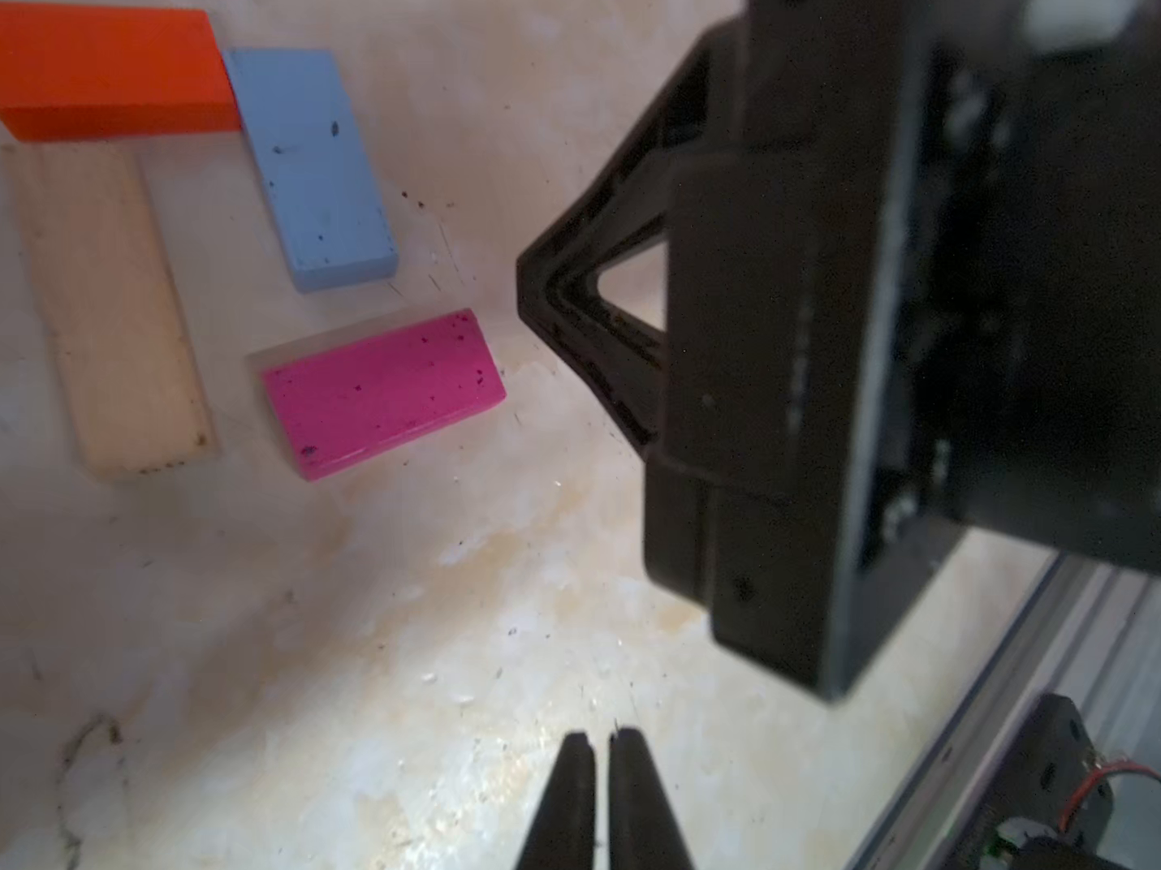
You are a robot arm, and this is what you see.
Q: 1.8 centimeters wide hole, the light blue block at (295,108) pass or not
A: Nope.
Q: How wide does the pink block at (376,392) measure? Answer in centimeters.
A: 2.9 centimeters.
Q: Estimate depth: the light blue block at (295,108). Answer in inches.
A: 6.0 inches.
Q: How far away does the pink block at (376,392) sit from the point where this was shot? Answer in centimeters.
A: 15.3 centimeters.
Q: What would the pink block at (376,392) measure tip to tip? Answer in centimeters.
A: 5.9 centimeters.
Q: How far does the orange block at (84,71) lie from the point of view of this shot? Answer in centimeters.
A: 13.4 centimeters.
